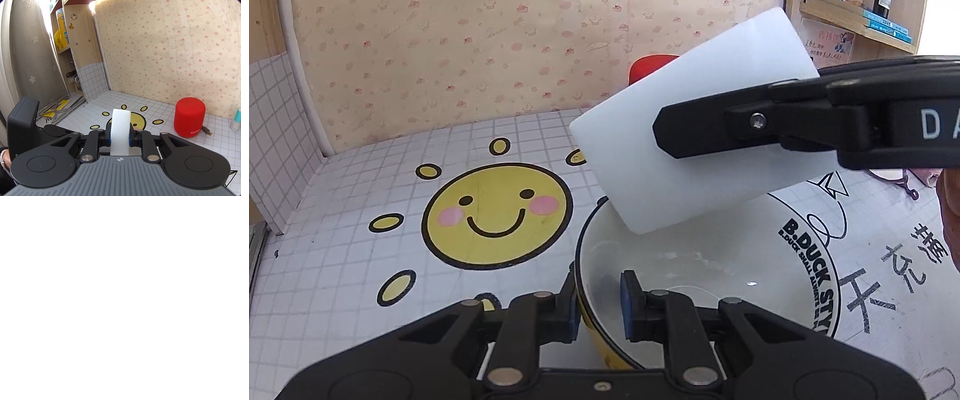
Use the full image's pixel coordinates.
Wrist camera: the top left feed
Give me the difference in range between the spot at (213, 99) and the white sponge block located at (120, 128), the first being farther. Use centimetres.
The spot at (213, 99) is 14.8 centimeters farther back.

What distance separates the spot at (115, 7) from the camera (centimetres)?
I'd say 31.5 centimeters.

The spot at (213, 110) closer than 10 centimeters to the lens? (yes/no)
no

Could you work out the distance between the white sponge block located at (120, 128) and the spot at (84, 64) (centimetres)?
Close to 40.7 centimeters.

Compare the depth of the spot at (177, 26) and the spot at (84, 64). Which is farther?
My answer is the spot at (84, 64).

How far away does the spot at (36, 45) sit from the point where this was shot (centimetres)?
37.5 centimeters, roughly.

